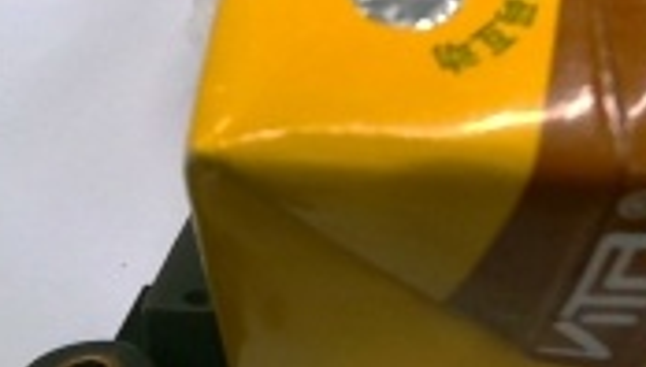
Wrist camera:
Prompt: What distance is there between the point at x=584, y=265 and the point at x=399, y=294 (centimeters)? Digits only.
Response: 1.2

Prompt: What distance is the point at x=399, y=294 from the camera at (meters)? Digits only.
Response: 0.053

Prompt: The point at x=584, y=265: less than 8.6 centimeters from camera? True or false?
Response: true

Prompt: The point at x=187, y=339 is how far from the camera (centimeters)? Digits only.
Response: 8.1

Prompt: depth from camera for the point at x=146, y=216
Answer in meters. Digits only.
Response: 0.271

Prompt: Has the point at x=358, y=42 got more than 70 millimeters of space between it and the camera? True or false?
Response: false

